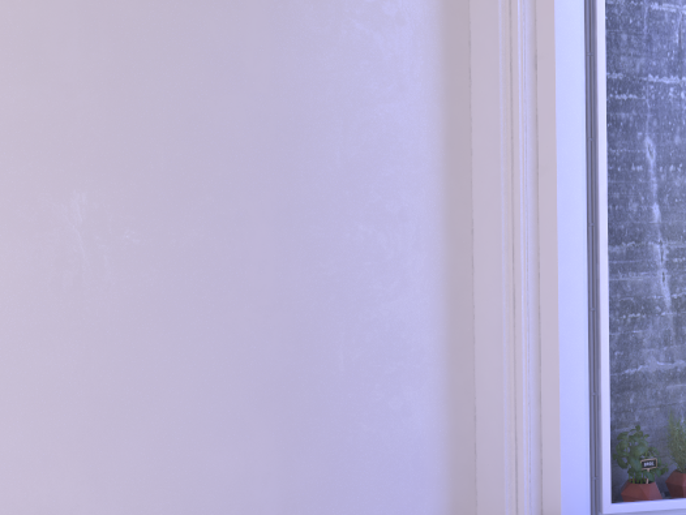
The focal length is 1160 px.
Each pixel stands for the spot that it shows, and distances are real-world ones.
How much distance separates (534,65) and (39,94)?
1.52 meters

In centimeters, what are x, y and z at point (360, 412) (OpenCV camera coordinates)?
(6, 49, 371)

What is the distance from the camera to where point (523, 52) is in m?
3.65

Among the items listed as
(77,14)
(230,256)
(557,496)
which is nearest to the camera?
(77,14)

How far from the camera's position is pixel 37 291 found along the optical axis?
316cm

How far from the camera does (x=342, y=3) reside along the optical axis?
11.9 ft

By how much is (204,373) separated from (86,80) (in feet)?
2.94

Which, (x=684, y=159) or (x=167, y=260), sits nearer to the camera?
(x=167, y=260)

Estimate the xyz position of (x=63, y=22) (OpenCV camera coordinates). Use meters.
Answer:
(-0.75, -0.63, 3.17)

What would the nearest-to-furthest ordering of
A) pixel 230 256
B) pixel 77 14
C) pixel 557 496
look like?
pixel 77 14
pixel 230 256
pixel 557 496

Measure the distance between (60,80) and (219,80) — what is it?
0.47 metres

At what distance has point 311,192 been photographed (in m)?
3.59

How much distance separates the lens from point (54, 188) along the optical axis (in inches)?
125

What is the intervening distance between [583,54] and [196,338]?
5.01 feet

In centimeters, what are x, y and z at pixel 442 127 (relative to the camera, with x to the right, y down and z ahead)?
(33, -44, 384)

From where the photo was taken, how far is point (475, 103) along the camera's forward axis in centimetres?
388

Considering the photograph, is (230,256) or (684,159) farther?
(684,159)

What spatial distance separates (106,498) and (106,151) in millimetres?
957

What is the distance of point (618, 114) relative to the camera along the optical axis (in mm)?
3732

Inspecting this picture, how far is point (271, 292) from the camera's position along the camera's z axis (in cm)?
353

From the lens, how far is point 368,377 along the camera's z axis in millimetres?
3717

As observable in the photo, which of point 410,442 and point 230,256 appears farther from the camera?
point 410,442

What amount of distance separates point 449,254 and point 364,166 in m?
0.44
